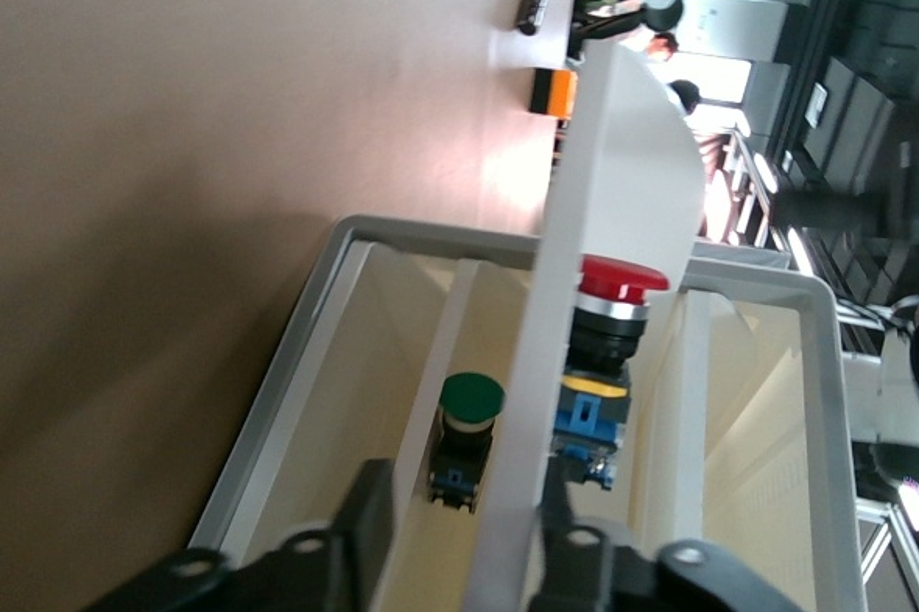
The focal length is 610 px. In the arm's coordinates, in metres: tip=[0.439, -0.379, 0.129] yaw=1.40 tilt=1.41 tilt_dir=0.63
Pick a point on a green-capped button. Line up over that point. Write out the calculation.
Green-capped button: pixel (472, 397)
Where the gripper would land: (39, 400)
Offset right in the picture ≈ 0.101 m
Offset up in the picture ≈ -0.136 m
Picture right, in the arm's axes = (cos(yaw), sin(yaw)) = (cos(1.40), sin(1.40)) = (0.170, 0.985)
Picture up, in the arm's axes = (-sin(yaw), cos(yaw)) = (-0.985, 0.170)
Move = offset right × picture right + offset up × picture up = 0.101 × (0.170, 0.985) + (-0.136) × (-0.985, 0.170) = (0.151, 0.076) m
Target = tip + move = (0.439, -0.379) + (0.151, 0.076) = (0.590, -0.303) m
Distance to move = √(0.151² + 0.076²) = 0.169 m
Lined up already (within 0.02 m)? 0.169 ≥ 0.02, so no
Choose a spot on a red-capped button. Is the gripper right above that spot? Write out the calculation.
Red-capped button: pixel (611, 279)
Where the gripper would land: (39, 400)
Offset right in the picture ≈ 0.083 m
Offset up in the picture ≈ 0.001 m
Picture right, in the arm's axes = (cos(yaw), sin(yaw)) = (cos(1.40), sin(1.40)) = (0.170, 0.985)
Picture up, in the arm's axes = (-sin(yaw), cos(yaw)) = (-0.985, 0.170)
Move = offset right × picture right + offset up × picture up = 0.083 × (0.170, 0.985) + 0.001 × (-0.985, 0.170) = (0.013, 0.082) m
Target = tip + move = (0.439, -0.379) + (0.013, 0.082) = (0.452, -0.297) m
Distance to move = √(0.013² + 0.082²) = 0.083 m
Lined up (within 0.02 m)? 0.083 ≥ 0.02, so no
